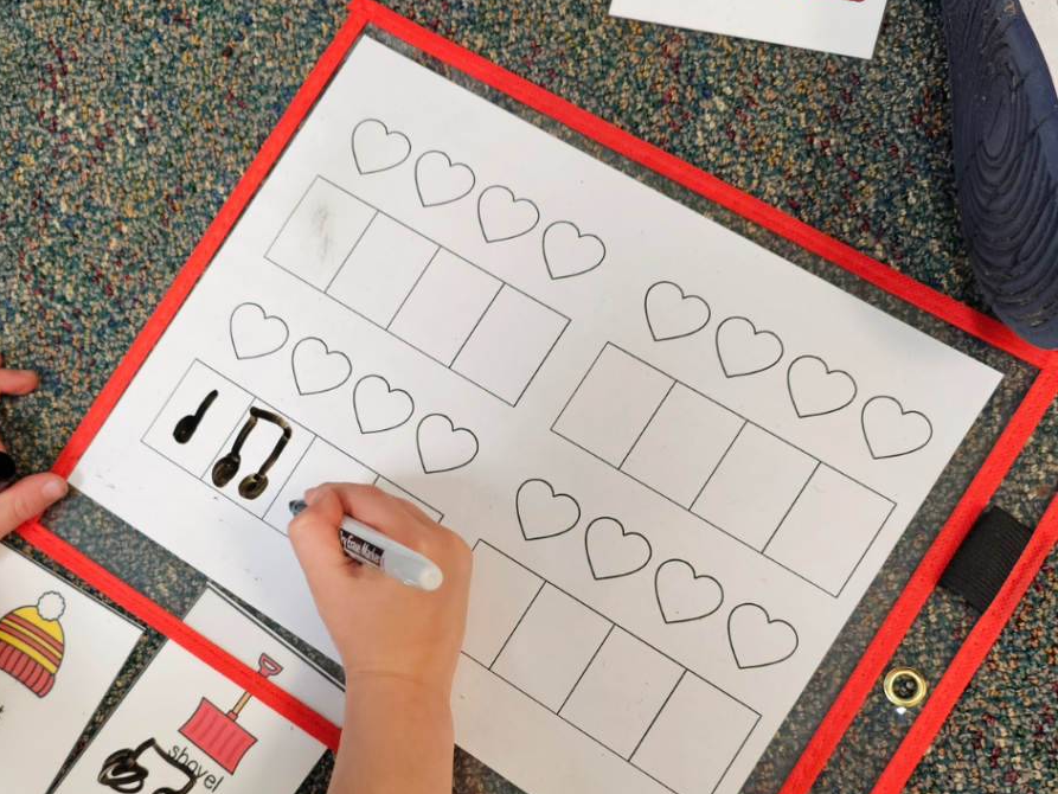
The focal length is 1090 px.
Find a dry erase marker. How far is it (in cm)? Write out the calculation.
Pixel: (383, 552)
Edges: (292, 503), (440, 584)
Size in the image = √((440 - 292)² + (584 - 503)²) = 169 px
Physical size ≈ 5.9 cm
Depth = focal length · physical size / size in the image = 1090 · 5.9 / 169 = 38.1 cm
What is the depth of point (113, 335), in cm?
46.8
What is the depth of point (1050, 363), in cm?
41.4
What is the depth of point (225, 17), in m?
0.463
